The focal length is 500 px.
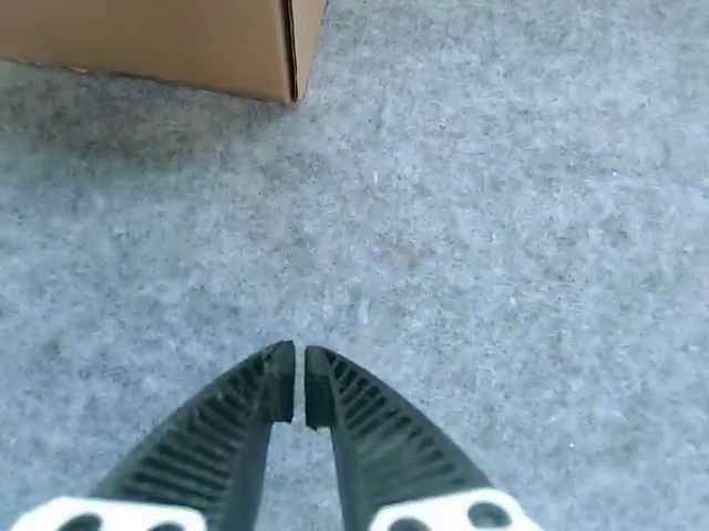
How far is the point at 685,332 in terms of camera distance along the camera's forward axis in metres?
0.17

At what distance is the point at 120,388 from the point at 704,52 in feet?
0.84

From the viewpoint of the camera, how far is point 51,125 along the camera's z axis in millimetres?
181

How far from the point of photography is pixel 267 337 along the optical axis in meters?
0.16

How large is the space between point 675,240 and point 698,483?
0.08 meters

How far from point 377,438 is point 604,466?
100 mm

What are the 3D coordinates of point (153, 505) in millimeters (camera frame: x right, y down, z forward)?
(-30, 37, 76)

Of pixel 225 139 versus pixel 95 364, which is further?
pixel 225 139

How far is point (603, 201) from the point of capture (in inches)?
7.24

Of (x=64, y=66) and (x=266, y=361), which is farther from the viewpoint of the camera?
(x=64, y=66)

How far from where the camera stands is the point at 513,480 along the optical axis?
153 mm

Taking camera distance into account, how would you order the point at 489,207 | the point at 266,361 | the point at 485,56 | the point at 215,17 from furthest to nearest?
the point at 485,56, the point at 489,207, the point at 215,17, the point at 266,361

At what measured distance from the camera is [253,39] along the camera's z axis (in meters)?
0.16

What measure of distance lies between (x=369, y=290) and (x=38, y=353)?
0.10 m

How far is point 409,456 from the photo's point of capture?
0.09 meters

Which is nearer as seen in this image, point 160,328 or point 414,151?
point 160,328

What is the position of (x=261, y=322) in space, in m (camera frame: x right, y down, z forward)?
(-0.028, 0.020, 0.162)

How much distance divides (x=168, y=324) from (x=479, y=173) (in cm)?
12.0

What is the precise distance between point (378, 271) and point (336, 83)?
78mm

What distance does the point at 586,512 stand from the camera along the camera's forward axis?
0.15m

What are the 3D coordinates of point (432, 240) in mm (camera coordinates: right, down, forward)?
(29, -7, 175)

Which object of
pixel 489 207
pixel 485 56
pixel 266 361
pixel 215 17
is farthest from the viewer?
pixel 485 56

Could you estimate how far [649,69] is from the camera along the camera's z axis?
203 millimetres
